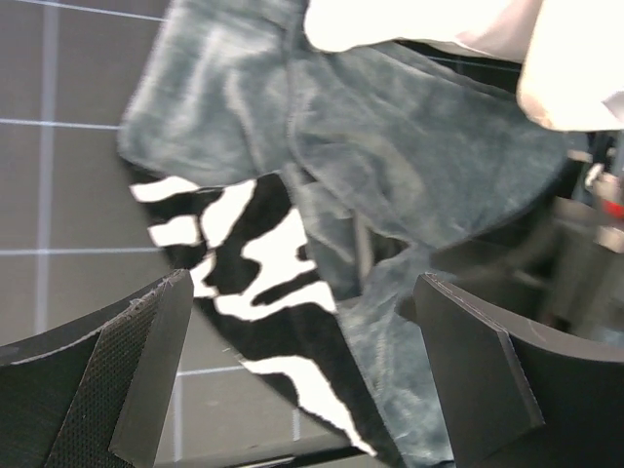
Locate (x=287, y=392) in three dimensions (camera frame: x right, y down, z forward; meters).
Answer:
(-0.023, 0.142, 0.346)

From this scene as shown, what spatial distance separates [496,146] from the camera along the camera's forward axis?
44.5 cm

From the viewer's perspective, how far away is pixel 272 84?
1.225 ft

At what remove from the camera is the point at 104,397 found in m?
0.085

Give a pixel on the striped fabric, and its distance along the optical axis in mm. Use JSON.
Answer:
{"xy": [262, 264], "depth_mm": 345}

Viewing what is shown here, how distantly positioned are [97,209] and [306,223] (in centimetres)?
18.2

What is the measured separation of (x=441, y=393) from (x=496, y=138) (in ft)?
1.320

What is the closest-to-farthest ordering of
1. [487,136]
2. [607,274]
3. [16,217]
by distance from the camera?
[607,274] → [16,217] → [487,136]

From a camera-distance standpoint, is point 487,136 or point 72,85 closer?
point 72,85

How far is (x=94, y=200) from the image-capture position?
1.060 ft

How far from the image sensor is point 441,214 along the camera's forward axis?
0.411 meters

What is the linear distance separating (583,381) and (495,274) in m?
0.144

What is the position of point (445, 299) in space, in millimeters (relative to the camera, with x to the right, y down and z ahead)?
(41, 20, 119)

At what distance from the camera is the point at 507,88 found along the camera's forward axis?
46.6 cm

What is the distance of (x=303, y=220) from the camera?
0.359 m

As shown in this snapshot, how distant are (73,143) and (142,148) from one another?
0.181 ft

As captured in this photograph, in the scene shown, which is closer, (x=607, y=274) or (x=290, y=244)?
(x=607, y=274)

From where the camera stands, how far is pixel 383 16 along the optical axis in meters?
0.334
